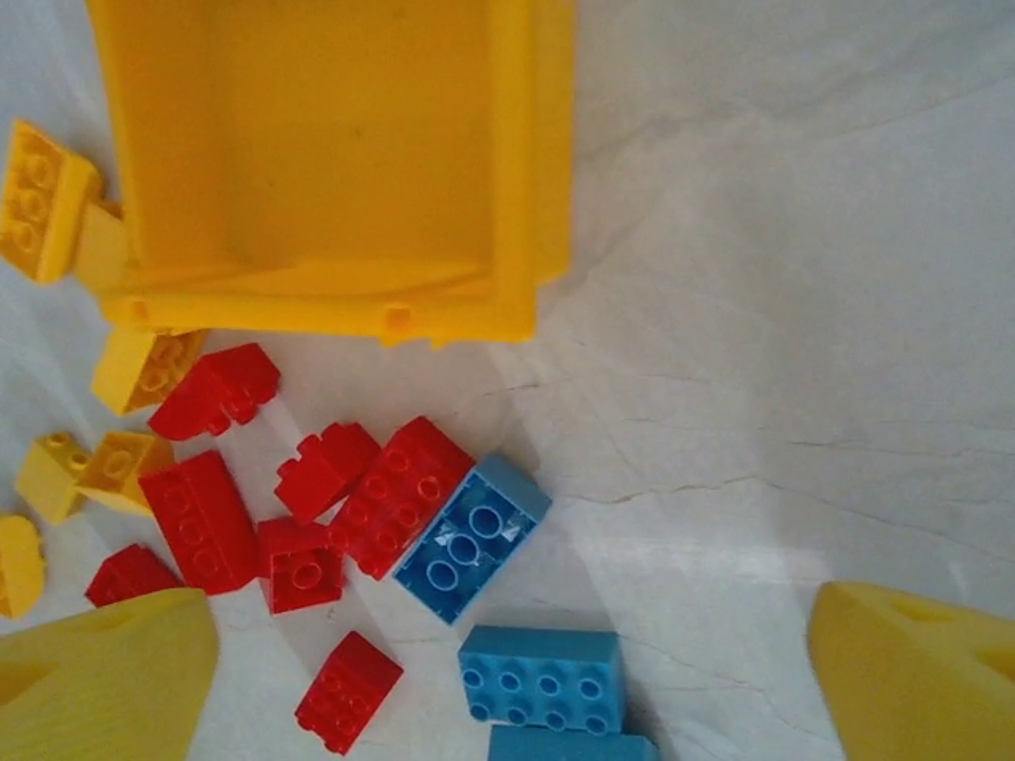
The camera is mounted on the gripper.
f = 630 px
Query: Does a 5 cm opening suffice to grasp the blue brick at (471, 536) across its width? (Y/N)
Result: Y
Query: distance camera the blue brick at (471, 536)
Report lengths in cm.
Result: 23.3 cm
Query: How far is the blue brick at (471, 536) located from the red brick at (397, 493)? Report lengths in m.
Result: 0.034 m
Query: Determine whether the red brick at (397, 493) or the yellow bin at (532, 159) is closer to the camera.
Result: the yellow bin
